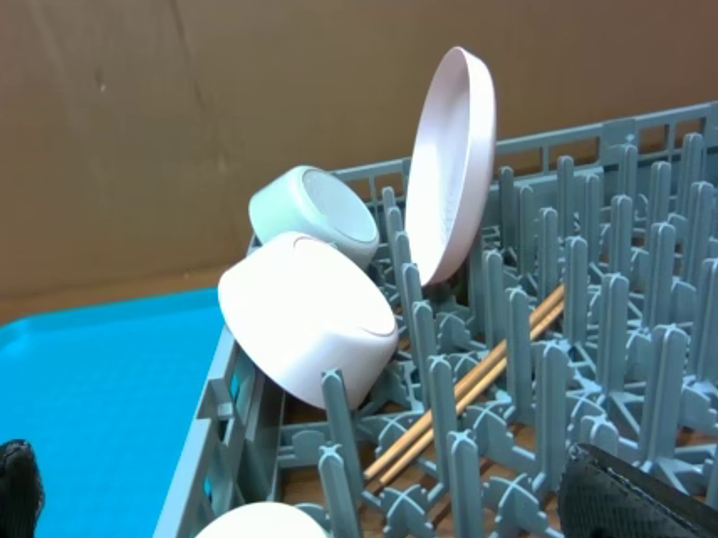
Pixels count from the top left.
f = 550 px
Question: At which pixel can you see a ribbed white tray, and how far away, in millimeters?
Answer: I can't spot any ribbed white tray.

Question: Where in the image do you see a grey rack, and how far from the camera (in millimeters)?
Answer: (x=705, y=309), 318 mm

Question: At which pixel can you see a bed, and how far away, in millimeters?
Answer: This photo doesn't show any bed.

